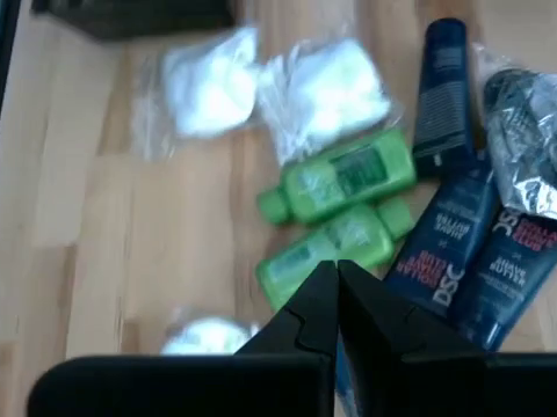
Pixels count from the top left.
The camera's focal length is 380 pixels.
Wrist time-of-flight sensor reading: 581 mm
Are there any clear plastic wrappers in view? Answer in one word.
Yes

From the camera's point of view, which is nearer: the green bottles seen at (339, 204) or the spot at pixel (214, 244)?
the green bottles seen at (339, 204)

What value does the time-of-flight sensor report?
The time-of-flight sensor reports 581 mm.

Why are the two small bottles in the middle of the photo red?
They are green, not red.

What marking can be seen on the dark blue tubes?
They have printed lettering, including the large letters DSC.

